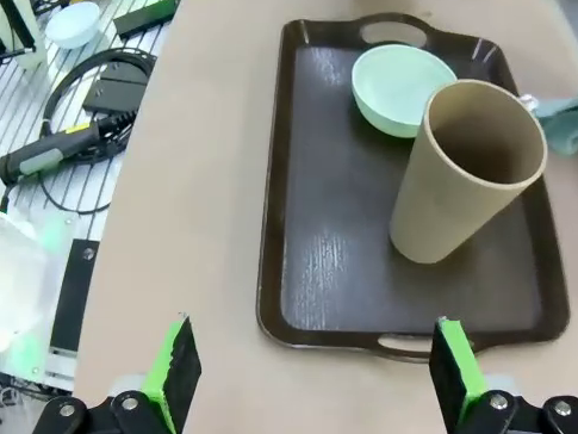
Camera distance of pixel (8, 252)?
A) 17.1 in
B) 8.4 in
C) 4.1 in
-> A
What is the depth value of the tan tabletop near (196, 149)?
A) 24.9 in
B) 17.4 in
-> B
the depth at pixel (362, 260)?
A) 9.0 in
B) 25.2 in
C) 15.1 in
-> C
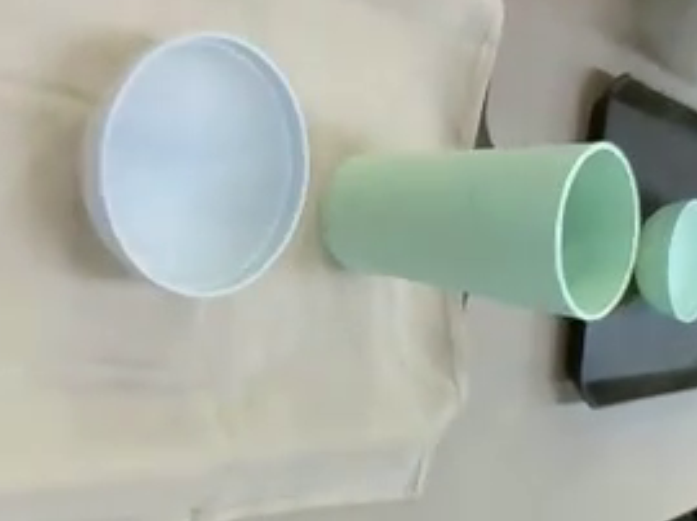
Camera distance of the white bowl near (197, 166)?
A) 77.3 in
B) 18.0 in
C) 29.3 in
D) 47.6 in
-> B
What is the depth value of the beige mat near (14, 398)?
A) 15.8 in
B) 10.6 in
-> A
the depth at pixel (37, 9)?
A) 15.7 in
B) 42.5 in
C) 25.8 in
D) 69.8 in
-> A
